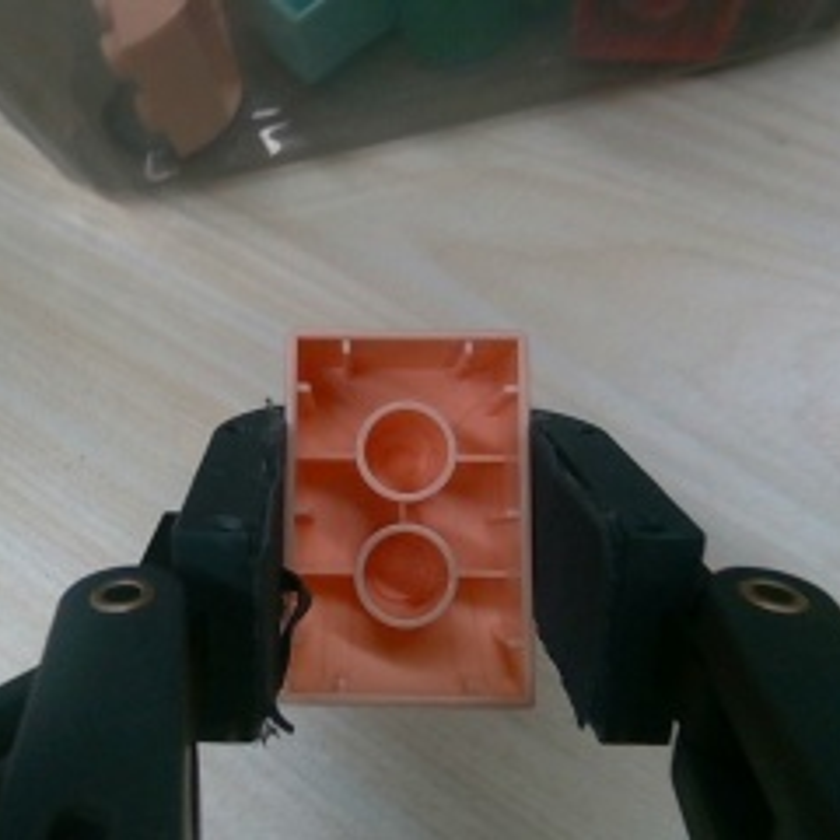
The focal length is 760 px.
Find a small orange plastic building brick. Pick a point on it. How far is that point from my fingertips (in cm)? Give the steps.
Where the fingertips would meet: at (398, 464), depth ≈ 11.2 cm
Small orange plastic building brick: at (407, 407), depth ≈ 9.5 cm
Forward = object depth − fingertip depth = 9.5 − 11.2 = -1.7 cm
Right of the fingertips ≈ 0.0 cm
Down from the fingertips ≈ -0.8 cm
Distance = √(forward² + right² + down²) = √((-1.7)² + 0.0² + (-0.8)²) = 1.9 cm
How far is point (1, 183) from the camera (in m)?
0.19
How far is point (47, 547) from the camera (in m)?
0.16
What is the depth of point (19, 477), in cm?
16.4
